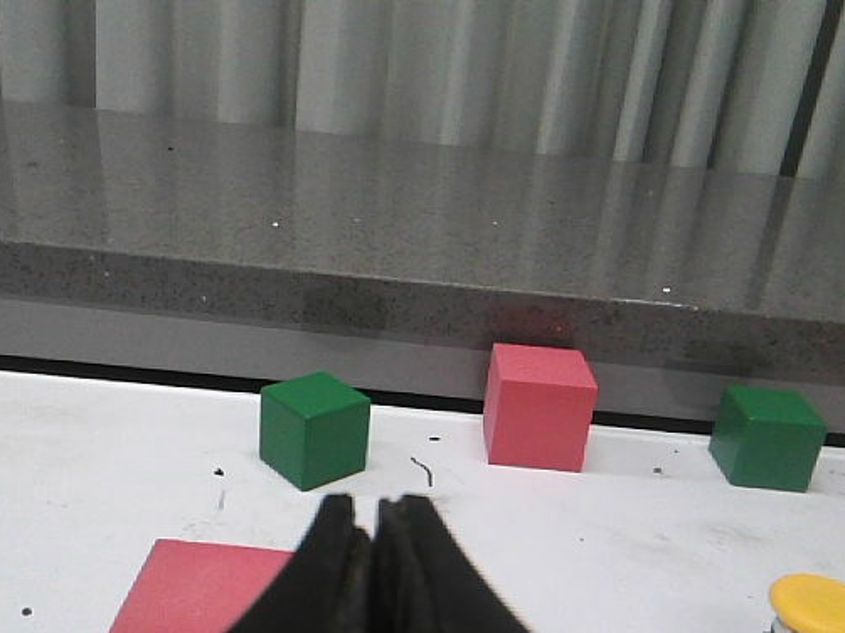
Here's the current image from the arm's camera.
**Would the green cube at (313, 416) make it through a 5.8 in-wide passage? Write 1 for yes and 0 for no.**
1

